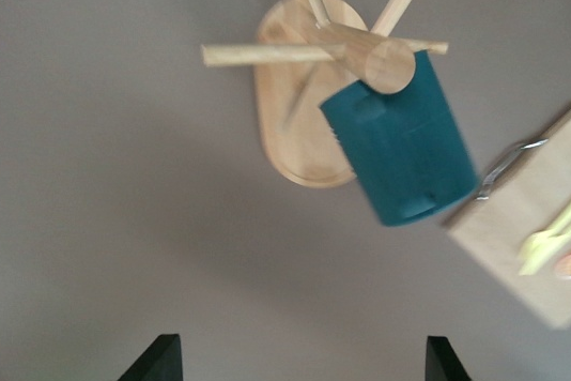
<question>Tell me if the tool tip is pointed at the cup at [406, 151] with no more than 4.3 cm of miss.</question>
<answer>No.</answer>
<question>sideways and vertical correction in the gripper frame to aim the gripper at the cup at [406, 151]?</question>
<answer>Right 5.4 cm / up 8.5 cm.</answer>
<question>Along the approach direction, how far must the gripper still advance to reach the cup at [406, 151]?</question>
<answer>8.0 cm.</answer>
